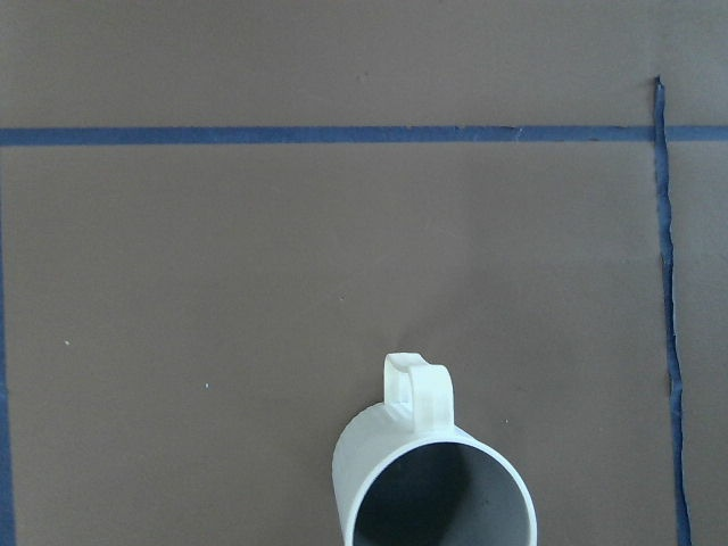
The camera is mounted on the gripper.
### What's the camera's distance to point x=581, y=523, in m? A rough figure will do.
Estimated at 0.33 metres.

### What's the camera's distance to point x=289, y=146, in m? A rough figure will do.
Estimated at 0.32 metres.

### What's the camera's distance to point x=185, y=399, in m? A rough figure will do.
Estimated at 0.31 metres.

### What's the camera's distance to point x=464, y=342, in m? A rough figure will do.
Estimated at 0.33 metres.

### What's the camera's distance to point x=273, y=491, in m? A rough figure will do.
Estimated at 0.31 metres.

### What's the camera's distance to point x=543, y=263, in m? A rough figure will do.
Estimated at 0.34 metres.

